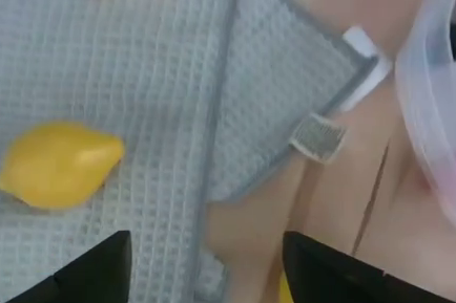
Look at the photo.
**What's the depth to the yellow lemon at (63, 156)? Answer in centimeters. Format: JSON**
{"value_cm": 15.6}

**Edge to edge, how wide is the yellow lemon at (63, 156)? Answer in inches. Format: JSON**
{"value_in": 1.8}

